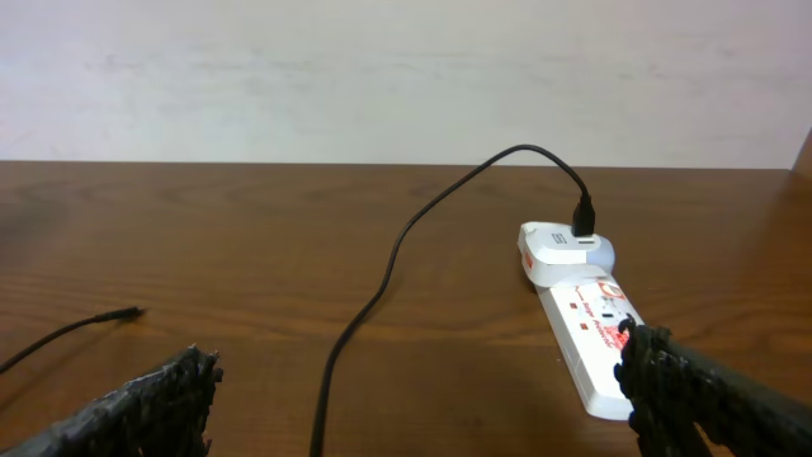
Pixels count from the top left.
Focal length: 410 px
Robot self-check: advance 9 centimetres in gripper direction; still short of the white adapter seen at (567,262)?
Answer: Yes
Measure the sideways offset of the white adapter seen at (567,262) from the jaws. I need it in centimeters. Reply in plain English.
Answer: 12.9 centimetres to the right, more or less.
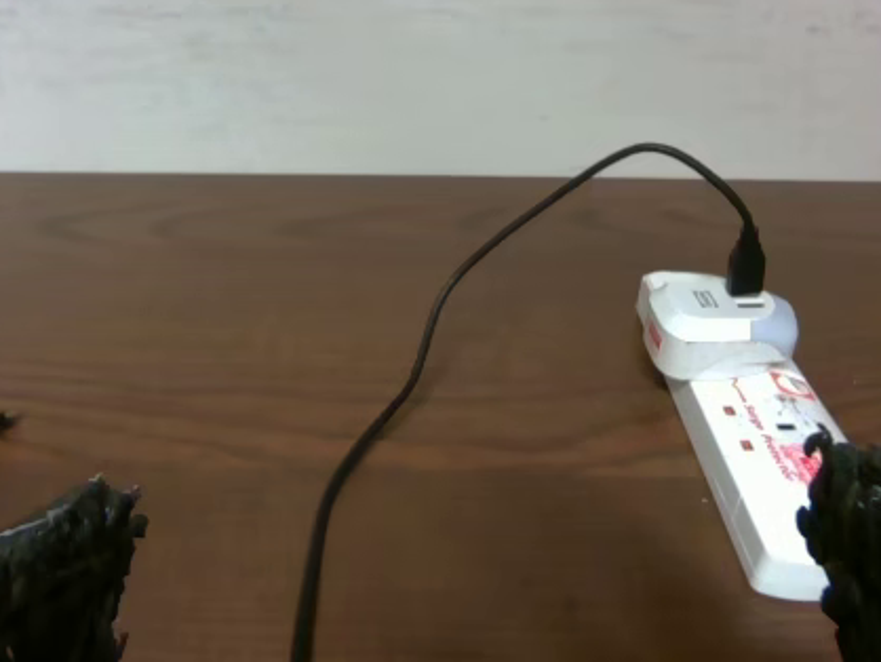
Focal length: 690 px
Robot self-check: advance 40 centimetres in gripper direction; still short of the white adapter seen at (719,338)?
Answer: No
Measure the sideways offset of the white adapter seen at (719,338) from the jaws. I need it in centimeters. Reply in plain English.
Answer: 12.9 centimetres to the right, more or less.
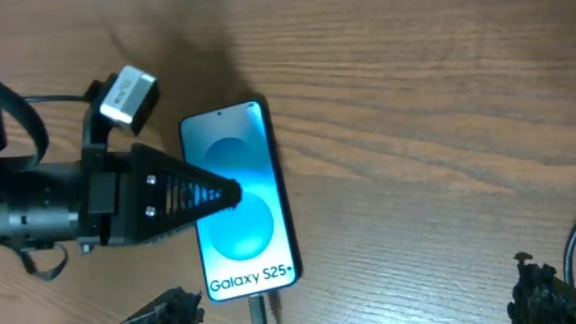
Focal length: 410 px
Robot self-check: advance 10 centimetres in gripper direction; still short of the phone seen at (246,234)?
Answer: Yes
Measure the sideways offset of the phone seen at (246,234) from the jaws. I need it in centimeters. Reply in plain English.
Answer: 7.7 centimetres to the left, more or less.
